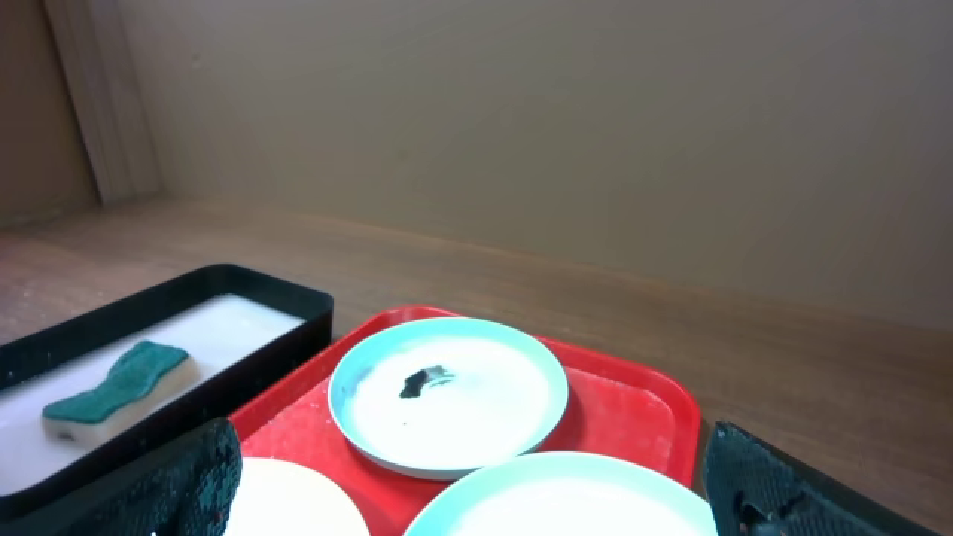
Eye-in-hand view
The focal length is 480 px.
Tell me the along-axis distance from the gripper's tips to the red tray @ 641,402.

236 millimeters.

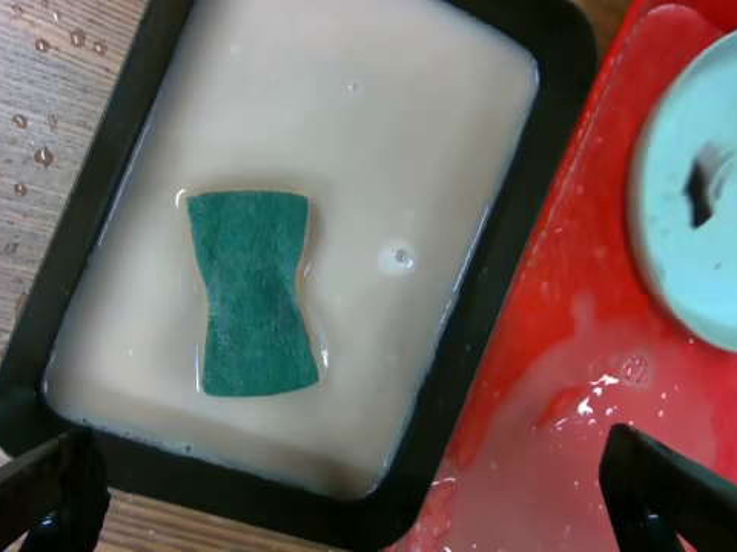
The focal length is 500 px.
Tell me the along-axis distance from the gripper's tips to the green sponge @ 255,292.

133 millimeters.

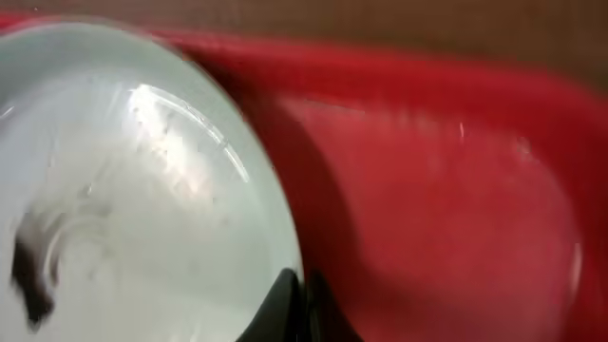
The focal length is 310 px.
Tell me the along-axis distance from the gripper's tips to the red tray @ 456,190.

14 millimeters.

